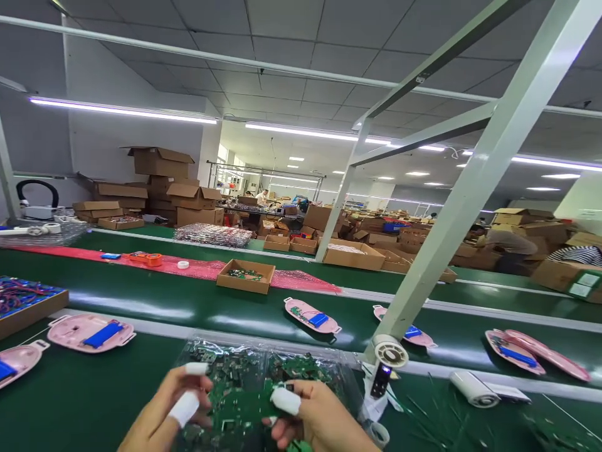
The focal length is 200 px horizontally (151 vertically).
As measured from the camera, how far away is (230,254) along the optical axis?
1302 millimetres

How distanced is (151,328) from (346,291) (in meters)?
0.75

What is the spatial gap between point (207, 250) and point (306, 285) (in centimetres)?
73.9

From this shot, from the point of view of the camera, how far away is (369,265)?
1.28m

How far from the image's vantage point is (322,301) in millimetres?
1231

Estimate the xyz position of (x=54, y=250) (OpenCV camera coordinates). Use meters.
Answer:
(-1.130, 0.151, 0.720)

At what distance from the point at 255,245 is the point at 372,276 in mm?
800

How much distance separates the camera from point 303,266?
1.23m

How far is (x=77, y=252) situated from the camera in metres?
0.76

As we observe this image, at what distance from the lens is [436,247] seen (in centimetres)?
44.6

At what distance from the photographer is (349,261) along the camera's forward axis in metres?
1.25

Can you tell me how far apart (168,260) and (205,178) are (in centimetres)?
343.4

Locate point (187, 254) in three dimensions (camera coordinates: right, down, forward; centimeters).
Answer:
(-76.5, 25.9, 121.7)

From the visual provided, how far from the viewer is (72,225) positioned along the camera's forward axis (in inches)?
40.28

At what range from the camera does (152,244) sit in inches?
43.72

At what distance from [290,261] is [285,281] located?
0.36 metres

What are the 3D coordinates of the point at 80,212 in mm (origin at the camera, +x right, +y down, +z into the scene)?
(-1535, -130, 1132)
